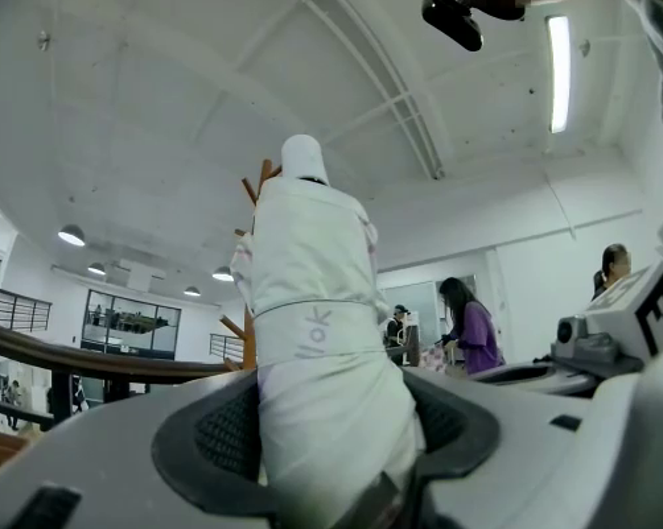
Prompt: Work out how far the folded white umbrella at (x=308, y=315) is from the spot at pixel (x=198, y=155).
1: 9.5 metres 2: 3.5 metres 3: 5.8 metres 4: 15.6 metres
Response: 2: 3.5 metres

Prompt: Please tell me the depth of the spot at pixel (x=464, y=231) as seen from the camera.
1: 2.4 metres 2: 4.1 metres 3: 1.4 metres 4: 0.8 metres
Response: 1: 2.4 metres

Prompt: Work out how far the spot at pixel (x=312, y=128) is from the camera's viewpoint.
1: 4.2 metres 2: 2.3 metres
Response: 2: 2.3 metres

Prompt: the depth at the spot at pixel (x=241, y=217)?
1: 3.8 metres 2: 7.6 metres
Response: 1: 3.8 metres

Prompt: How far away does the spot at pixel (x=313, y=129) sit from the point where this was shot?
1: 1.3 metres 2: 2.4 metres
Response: 2: 2.4 metres

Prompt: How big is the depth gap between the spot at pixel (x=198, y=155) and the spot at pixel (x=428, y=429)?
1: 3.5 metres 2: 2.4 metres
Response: 2: 2.4 metres

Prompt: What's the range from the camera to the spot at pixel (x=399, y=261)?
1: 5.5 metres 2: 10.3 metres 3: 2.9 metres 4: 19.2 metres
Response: 3: 2.9 metres

